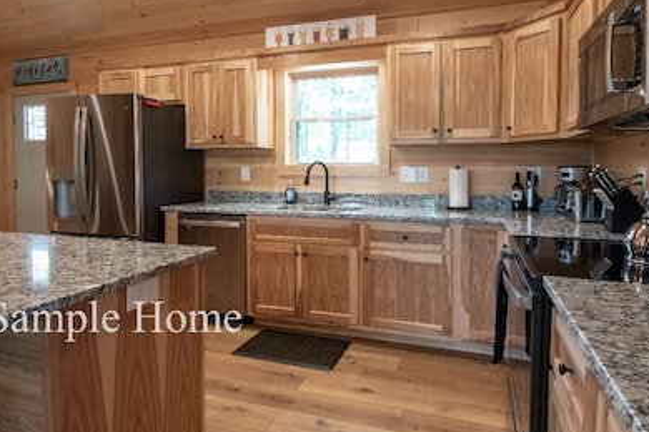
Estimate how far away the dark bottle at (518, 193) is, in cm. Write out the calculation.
Opposite edges: (518, 172), (517, 210)
Physical span ≈ 26.2 cm
Span in pixels = √((518 - 517)² + (210 - 172)²) = 38 px
Focal length ≈ 420 px
Distance = focal length × physical span / span in pixels = 420 × 26.2 / 38 = 289.6 cm
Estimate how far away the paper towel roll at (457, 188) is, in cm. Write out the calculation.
Opposite edges: (458, 166), (458, 210)
Physical span ≈ 30.8 cm
Span in pixels = 210 - 166 = 44 px
Distance = focal length × physical span / span in pixels = 420 × 30.8 / 44 = 294.0 cm
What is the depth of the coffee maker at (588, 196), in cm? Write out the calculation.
Opposite edges: (580, 164), (580, 221)
Physical span ≈ 34.5 cm
Span in pixels = 221 - 164 = 57 px
Distance = focal length × physical span / span in pixels = 420 × 34.5 / 57 = 254.2 cm
